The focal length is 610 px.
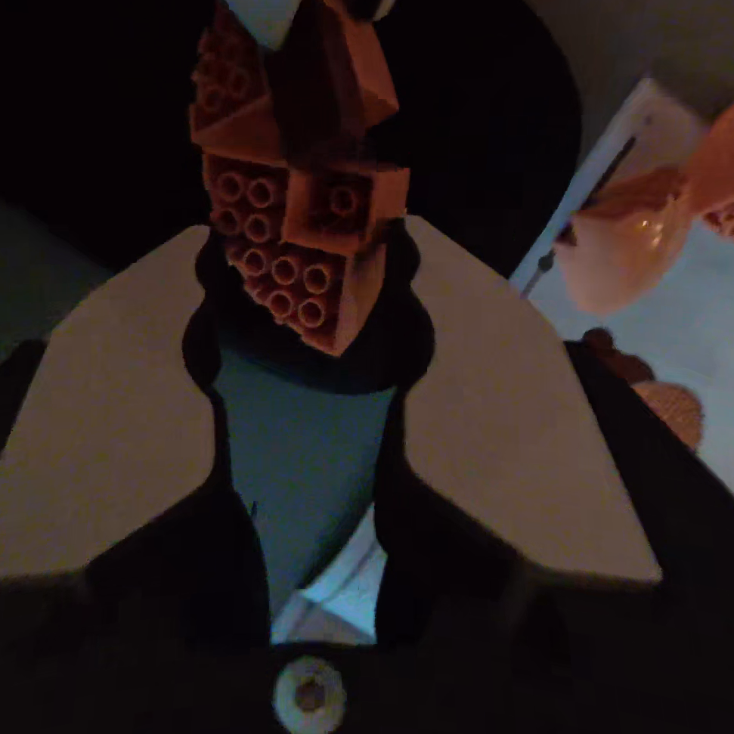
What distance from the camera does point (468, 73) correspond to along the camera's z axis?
0.520ft

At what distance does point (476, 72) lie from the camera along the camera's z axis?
0.159 meters

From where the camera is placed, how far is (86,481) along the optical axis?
0.234ft

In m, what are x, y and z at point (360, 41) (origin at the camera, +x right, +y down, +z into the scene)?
(-0.002, -0.074, 0.128)

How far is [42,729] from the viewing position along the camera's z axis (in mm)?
50

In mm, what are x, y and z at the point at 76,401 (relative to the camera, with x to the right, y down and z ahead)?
(-39, 4, 80)

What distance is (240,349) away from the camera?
174mm

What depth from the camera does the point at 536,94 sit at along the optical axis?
0.539 ft

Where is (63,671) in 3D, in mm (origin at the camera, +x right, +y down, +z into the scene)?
(-26, 25, 53)

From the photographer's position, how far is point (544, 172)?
172mm

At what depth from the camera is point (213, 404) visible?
0.082 m

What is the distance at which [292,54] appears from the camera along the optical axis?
4.60 inches
